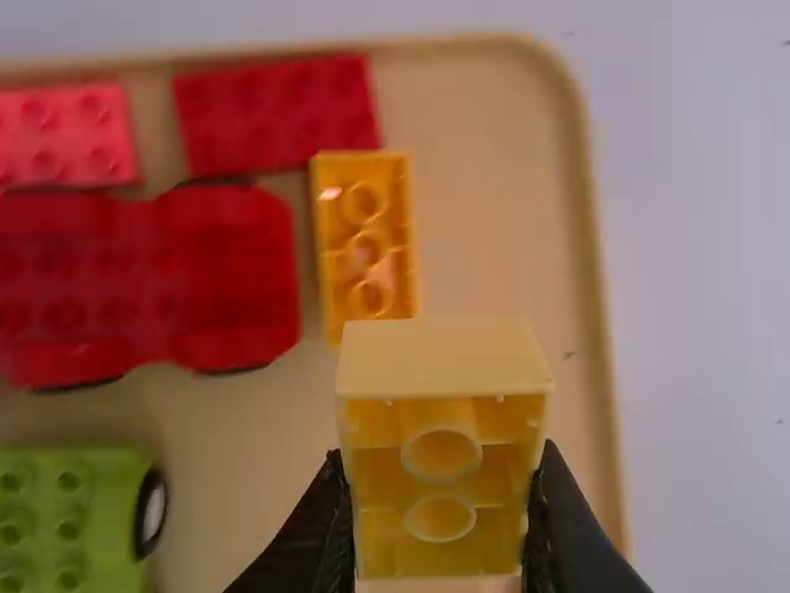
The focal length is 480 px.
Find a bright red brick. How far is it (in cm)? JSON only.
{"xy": [62, 136], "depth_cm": 14.9}
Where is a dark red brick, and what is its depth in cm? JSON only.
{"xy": [278, 114], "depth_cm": 15.7}
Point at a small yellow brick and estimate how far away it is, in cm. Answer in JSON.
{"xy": [365, 247], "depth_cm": 16.4}
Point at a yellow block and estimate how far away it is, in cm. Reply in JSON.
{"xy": [442, 494], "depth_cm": 7.2}
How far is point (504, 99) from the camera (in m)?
0.191
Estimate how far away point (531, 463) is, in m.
0.076
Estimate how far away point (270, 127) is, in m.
0.157
